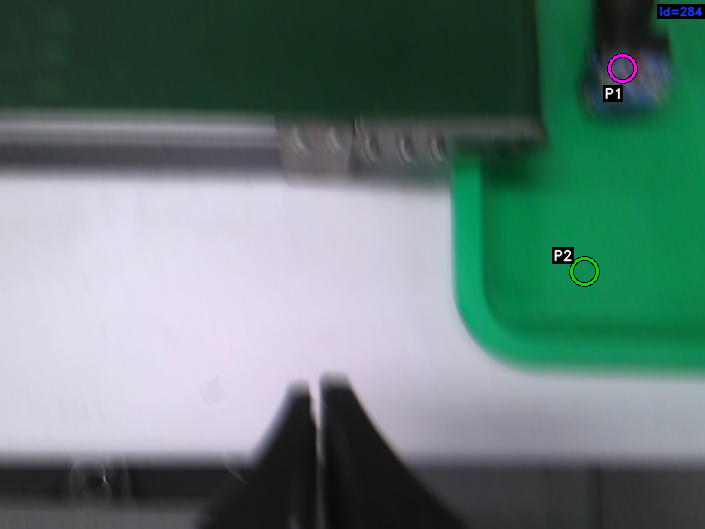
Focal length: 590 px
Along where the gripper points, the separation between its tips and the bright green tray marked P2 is 182 mm.
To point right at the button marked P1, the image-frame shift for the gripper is up.
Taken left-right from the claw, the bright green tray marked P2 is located 135 mm right.
